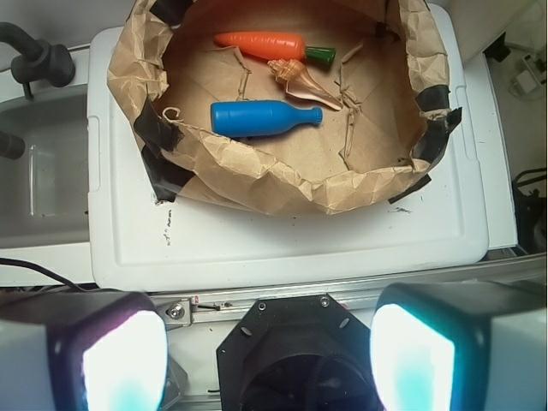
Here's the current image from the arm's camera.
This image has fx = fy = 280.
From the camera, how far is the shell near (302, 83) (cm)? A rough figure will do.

29cm

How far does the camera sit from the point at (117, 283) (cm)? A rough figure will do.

30cm

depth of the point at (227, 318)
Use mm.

311mm

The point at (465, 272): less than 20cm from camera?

no

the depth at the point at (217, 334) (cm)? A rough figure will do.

31cm

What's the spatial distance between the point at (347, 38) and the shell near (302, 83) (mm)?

78mm

